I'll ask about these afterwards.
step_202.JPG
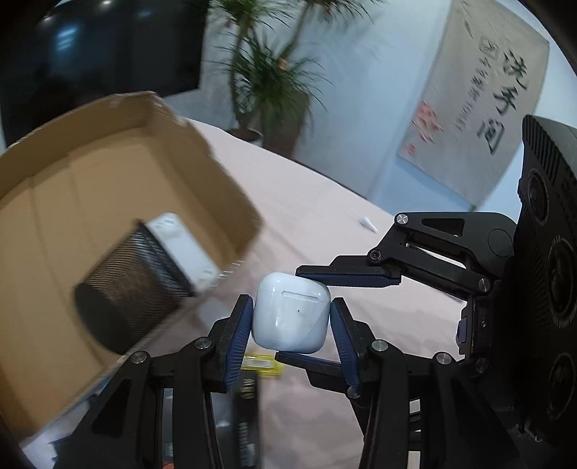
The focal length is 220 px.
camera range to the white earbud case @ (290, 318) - 11.6 cm.
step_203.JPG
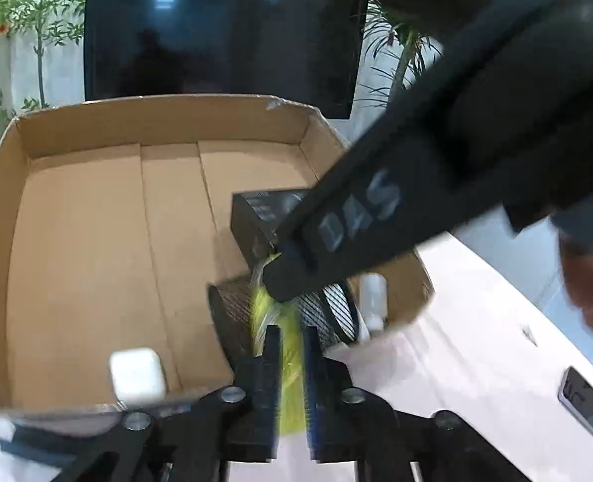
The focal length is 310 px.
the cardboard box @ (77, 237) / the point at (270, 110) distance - 31.1 cm.
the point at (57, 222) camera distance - 27.0 cm.
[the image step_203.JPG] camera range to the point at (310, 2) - 91.8 cm.
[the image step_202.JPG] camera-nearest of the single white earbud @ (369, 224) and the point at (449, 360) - The point at (449, 360).
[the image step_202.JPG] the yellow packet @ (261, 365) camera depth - 21.9 cm.
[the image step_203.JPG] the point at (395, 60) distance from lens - 118.3 cm.
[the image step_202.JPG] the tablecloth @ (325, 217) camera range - 42.9 cm.
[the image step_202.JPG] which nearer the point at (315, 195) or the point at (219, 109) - The point at (315, 195).
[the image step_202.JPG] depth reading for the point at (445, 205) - 146.6 cm.
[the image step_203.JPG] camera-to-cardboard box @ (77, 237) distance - 27.1 cm.
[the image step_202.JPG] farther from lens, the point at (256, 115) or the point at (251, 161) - The point at (256, 115).
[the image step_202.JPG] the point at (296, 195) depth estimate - 45.6 cm.
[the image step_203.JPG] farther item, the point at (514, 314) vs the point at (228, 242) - The point at (514, 314).
